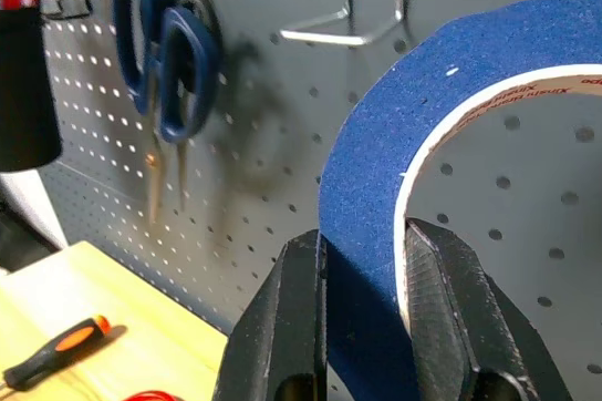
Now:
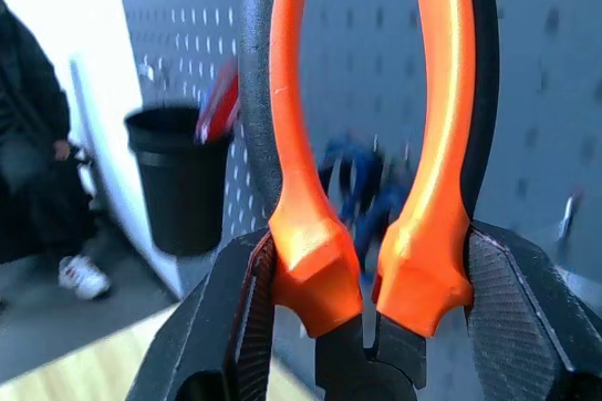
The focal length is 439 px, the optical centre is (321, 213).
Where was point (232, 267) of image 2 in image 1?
on the gripper
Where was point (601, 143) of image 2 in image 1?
out of view
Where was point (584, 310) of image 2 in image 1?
on the gripper
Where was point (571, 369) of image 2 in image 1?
on the gripper
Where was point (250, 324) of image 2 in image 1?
on the gripper
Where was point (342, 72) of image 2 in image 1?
out of view
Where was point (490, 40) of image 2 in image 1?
out of view
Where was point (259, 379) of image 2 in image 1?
on the gripper
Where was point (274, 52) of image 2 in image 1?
out of view
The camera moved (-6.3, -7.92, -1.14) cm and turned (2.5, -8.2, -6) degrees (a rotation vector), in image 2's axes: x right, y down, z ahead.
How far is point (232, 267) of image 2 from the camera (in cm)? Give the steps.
Same point in image 1: it moves with the camera, so can't triangulate
Depth by eye ~ 8.1 cm
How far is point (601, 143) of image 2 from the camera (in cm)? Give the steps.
Same point in image 1: out of view, so can't triangulate
Depth by eye ~ 17.5 cm
